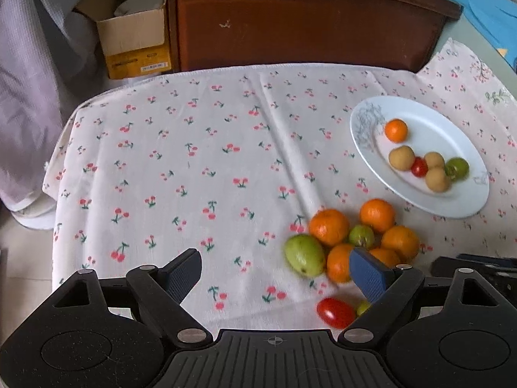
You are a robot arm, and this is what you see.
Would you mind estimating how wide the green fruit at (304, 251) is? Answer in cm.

Just about 2.8 cm.

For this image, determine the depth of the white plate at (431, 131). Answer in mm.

Looks like 361 mm.

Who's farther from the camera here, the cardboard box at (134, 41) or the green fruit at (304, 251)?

It's the cardboard box.

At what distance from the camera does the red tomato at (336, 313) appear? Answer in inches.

Maybe 7.4 in.

